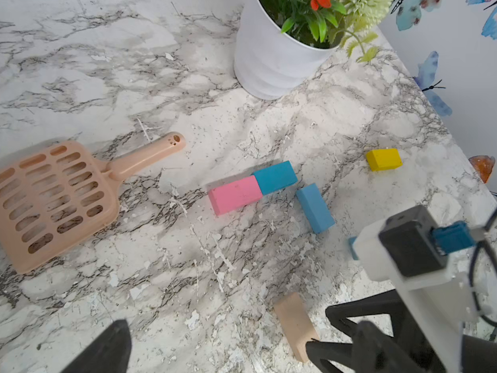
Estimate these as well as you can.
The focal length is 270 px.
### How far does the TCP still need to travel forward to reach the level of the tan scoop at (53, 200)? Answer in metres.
0.142

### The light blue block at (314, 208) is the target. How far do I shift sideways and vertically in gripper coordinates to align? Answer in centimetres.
9.8 to the right, 10.2 down

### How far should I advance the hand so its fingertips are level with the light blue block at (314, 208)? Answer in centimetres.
23.4

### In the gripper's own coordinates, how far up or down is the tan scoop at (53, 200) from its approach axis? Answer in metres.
0.035 down

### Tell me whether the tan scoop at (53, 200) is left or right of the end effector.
left

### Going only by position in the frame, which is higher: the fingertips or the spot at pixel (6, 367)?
the fingertips

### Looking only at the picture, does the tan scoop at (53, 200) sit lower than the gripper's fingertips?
no

